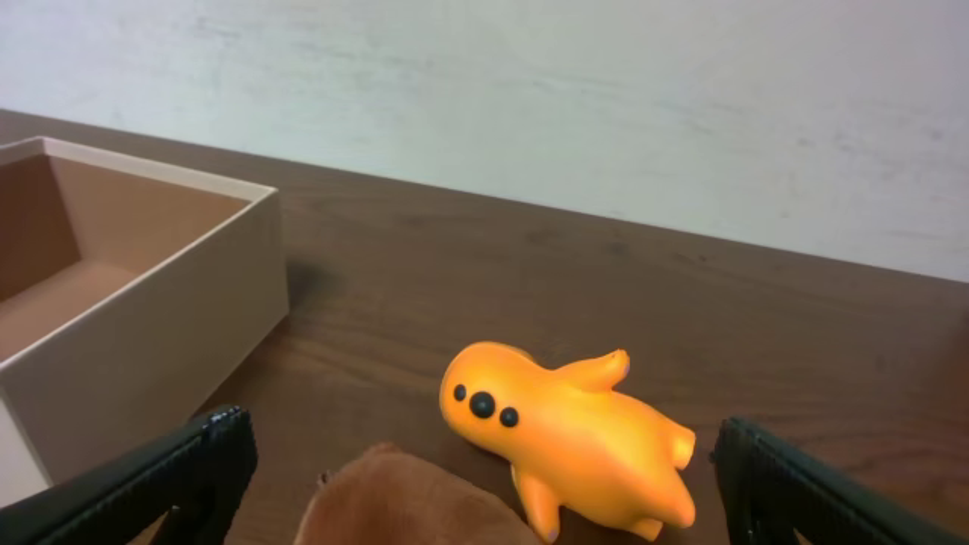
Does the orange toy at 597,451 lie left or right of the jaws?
That's right.
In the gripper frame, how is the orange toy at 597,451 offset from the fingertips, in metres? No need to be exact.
Shift 0.06 metres right, 0.11 metres down and 0.11 metres forward.
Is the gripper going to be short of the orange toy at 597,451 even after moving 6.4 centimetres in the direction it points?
Yes.
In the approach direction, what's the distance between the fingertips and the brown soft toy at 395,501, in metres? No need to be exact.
Roughly 0.07 metres.
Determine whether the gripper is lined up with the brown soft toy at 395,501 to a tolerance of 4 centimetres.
No.
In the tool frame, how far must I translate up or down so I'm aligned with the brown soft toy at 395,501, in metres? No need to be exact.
Move the gripper 0.09 metres down.
